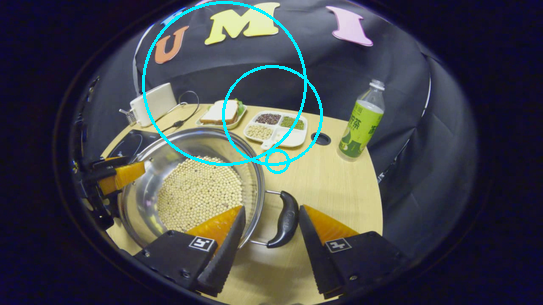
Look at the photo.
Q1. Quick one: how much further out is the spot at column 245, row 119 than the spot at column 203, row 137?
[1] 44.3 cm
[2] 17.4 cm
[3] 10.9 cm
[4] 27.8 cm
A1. [2]

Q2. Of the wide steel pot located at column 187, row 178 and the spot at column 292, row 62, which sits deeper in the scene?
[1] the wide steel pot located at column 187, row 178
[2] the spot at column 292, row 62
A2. [2]

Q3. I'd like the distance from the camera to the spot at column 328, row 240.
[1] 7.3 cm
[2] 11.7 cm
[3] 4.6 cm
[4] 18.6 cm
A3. [1]

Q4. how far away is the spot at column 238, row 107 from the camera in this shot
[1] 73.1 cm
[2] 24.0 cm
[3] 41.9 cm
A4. [3]

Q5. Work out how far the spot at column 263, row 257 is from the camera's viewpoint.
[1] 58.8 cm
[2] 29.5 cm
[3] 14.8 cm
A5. [3]

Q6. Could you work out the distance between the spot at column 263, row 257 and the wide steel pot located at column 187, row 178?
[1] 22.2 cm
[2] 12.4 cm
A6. [1]

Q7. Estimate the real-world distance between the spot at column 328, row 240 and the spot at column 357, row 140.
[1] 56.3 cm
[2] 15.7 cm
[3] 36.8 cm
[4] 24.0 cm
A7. [4]

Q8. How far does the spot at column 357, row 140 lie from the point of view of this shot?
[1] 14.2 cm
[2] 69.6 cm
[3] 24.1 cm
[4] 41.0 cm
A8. [3]

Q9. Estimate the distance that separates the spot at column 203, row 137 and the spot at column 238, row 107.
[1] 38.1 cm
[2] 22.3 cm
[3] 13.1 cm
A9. [2]

